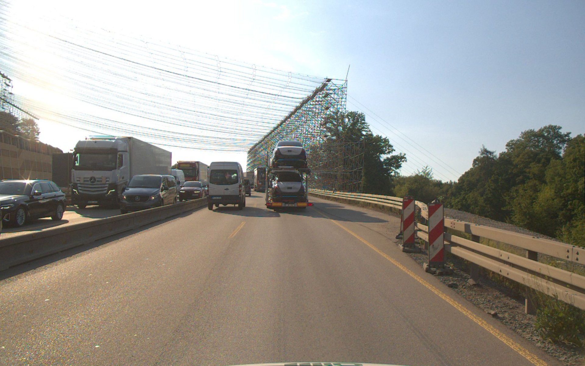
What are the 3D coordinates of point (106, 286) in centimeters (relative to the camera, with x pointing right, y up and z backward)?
(-280, -149, -722)

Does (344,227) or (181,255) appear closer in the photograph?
(181,255)

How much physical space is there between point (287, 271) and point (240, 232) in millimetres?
6746

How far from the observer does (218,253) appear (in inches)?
421

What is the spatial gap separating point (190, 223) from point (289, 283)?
11591 millimetres

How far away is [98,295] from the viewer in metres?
6.61

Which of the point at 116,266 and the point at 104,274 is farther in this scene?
the point at 116,266

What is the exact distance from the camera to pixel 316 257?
10.4m

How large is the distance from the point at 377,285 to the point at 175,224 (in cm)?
1197

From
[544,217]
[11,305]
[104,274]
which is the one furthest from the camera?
[544,217]

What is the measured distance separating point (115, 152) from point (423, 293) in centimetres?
2335

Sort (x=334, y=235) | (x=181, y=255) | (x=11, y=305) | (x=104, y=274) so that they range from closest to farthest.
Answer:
1. (x=11, y=305)
2. (x=104, y=274)
3. (x=181, y=255)
4. (x=334, y=235)

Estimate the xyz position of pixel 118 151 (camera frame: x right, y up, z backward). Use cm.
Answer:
(-987, 151, -2706)

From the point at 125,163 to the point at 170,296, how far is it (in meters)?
23.2

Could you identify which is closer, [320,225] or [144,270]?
[144,270]

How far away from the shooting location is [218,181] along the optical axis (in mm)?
26925

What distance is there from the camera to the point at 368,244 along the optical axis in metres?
12.8

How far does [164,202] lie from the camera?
24222 millimetres

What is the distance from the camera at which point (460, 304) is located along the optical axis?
21.1ft

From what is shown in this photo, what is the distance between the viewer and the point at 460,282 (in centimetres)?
781

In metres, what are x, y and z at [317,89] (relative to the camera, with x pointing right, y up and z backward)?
(3.23, 13.61, -77.67)

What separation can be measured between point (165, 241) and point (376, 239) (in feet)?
18.9

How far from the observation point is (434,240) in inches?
356
